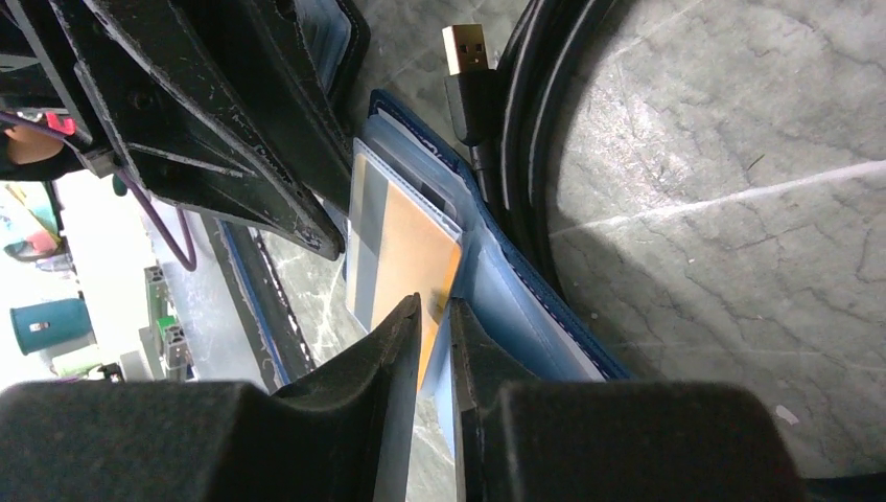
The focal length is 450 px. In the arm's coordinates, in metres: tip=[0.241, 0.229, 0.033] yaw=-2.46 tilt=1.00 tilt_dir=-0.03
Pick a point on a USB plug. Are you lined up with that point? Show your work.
USB plug: pixel (464, 52)
Where the gripper would land if lowered straight down: (483, 289)
Offset right in the picture ≈ 0.011 m, after correcting for the viewing angle (in raw pixels, the point is left of the landing spot)
Offset up in the picture ≈ 0.076 m
Picture right, in the arm's axes = (cos(yaw), sin(yaw)) = (cos(-2.46), sin(-2.46)) = (-0.777, -0.630)
Picture up, in the arm's axes = (-sin(yaw), cos(yaw)) = (0.630, -0.777)
Move = offset right * picture right + offset up * picture up = 0.011 * (-0.777, -0.630) + 0.076 * (0.630, -0.777) = (0.039, -0.066) m
Target = tip + move = (0.241, 0.229) + (0.039, -0.066) = (0.280, 0.163) m
Distance to move = sqrt(0.039^2 + (-0.066)^2) = 0.077 m
Lined up (within 0.02 m)? 0.077 >= 0.02, so no
